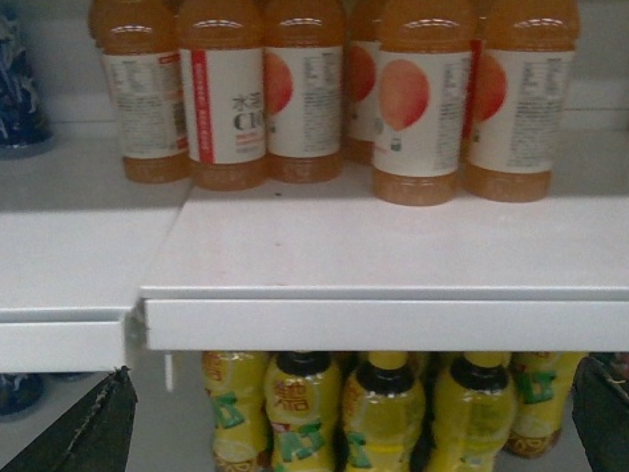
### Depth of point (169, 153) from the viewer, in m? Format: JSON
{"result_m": 0.452}

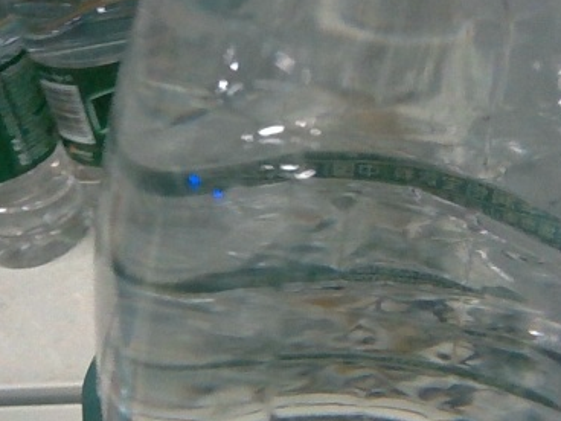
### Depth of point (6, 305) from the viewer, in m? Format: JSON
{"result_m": 0.316}

